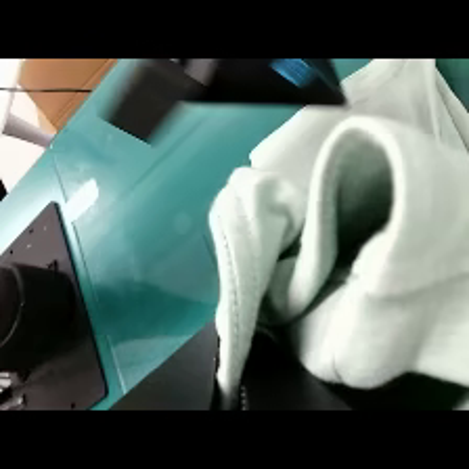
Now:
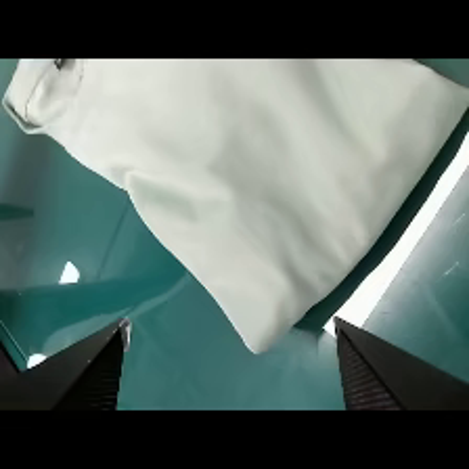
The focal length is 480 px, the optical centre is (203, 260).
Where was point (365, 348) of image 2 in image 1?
on the gripper
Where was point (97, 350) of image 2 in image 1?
on the gripper
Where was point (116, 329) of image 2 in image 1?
on the gripper
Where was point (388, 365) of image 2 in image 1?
on the gripper
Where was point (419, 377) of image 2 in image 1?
on the gripper
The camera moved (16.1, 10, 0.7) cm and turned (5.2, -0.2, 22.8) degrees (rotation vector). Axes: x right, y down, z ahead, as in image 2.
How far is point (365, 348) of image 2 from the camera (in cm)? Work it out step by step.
In image 1: it moves with the camera, so can't triangulate
Depth by eye ≈ 13.7 cm
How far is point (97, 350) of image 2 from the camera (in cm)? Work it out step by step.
In image 1: it moves with the camera, so can't triangulate
Depth by eye ≈ 13.9 cm
